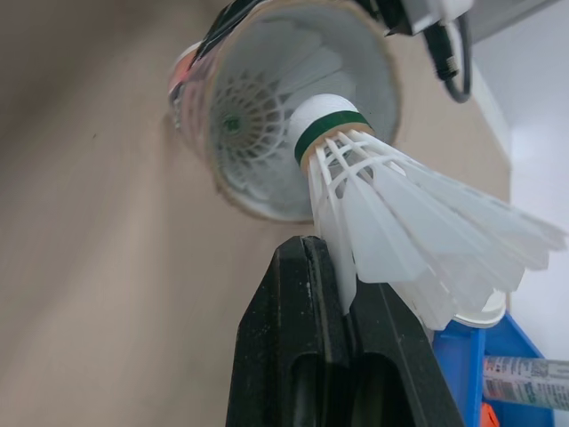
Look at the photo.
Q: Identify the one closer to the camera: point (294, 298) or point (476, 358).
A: point (294, 298)
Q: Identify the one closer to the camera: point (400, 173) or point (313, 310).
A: point (313, 310)
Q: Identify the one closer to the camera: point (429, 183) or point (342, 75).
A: point (429, 183)
